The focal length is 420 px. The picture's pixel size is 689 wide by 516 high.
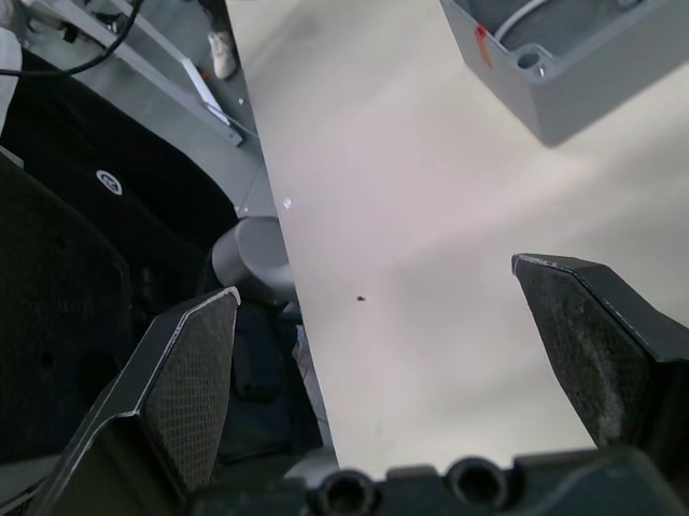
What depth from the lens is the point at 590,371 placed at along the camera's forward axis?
74mm

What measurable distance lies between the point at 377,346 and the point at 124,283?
165 mm

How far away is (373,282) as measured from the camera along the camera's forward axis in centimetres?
19.6

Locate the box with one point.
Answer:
[560,54]

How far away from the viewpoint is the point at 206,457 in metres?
0.07

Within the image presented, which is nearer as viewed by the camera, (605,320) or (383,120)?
(605,320)

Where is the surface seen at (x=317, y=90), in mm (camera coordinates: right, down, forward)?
(-19, -105, 268)

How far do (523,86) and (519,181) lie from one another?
1.87 inches

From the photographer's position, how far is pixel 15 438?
0.519 ft

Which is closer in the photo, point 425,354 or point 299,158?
point 425,354

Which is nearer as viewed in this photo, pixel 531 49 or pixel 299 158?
pixel 531 49

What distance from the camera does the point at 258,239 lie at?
1.309ft

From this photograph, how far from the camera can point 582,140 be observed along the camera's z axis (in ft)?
0.57

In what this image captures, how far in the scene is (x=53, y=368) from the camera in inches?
7.26

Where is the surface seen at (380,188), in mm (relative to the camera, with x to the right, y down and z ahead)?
(17, -34, 215)

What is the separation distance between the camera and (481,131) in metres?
0.20

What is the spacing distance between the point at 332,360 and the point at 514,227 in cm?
9.8

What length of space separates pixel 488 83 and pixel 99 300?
229 mm
